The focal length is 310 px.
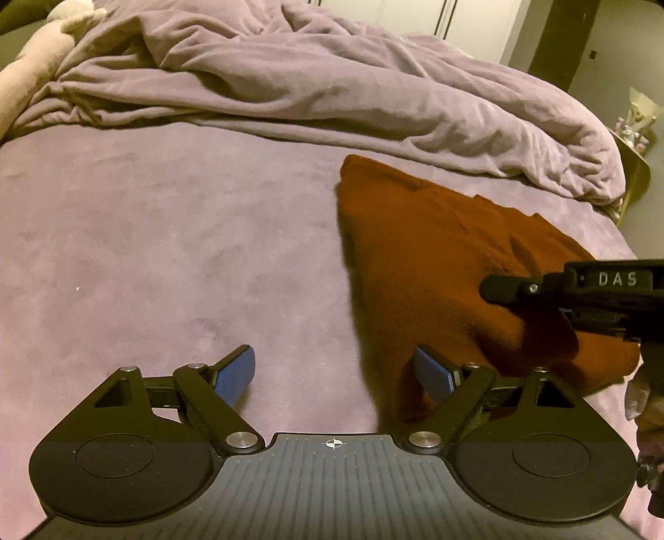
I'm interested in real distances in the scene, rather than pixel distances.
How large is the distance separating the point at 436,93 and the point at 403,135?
96 millimetres

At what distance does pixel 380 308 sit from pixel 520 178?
48.4 cm

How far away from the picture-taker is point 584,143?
483mm

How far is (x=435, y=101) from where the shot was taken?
1.341 ft

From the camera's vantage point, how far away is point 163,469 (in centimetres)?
4.6

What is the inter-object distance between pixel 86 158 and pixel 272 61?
31.0 centimetres

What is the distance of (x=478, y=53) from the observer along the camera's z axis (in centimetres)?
147.1

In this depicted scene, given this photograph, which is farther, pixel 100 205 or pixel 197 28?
pixel 197 28

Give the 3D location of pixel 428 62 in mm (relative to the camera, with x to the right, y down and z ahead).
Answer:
(191, -425, 495)

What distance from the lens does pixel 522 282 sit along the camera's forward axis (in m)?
0.149

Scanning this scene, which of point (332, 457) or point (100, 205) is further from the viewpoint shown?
point (100, 205)

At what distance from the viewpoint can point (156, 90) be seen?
0.372 metres

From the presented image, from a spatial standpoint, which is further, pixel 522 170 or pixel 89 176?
pixel 522 170

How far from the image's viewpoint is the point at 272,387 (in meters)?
0.181

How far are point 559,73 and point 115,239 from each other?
375.5cm

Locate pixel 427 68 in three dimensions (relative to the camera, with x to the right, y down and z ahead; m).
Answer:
(0.184, -0.404, 0.492)

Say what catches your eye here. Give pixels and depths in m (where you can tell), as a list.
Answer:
- nightstand [635,168]
- rust-red knitted garment [427,256]: 0.184 m
- purple bed sheet [166,249]: 0.238 m
- crumpled purple duvet [332,83]: 0.389 m

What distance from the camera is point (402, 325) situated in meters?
0.164
